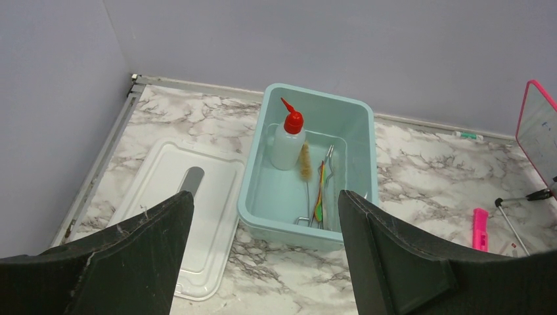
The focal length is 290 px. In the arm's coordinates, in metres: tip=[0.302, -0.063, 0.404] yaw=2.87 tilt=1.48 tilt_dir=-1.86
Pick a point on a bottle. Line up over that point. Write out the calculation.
Bottle: at (289, 134)
Spot straight below the gripper: (237, 305)
Offset right in the image ≈ 0.071 m
Offset up in the image ≈ 0.273 m
Image right, in the arm's axes = (cos(yaw), sin(yaw)) = (cos(2.87), sin(2.87)) = (-0.963, 0.268)
Image up, in the arm's axes = (-sin(yaw), cos(yaw)) = (-0.268, -0.963)
Move = offset right * image right + offset up * image up = 0.071 * (-0.963, 0.268) + 0.273 * (-0.268, -0.963) = (-0.142, -0.244) m
New position = tip + move = (0.302, -0.063) + (-0.142, -0.244) = (0.160, -0.307) m
Distance to move = sqrt((-0.142)^2 + (-0.244)^2) = 0.282 m
Lined up already (within 0.02 m)? 0.282 >= 0.02, so no
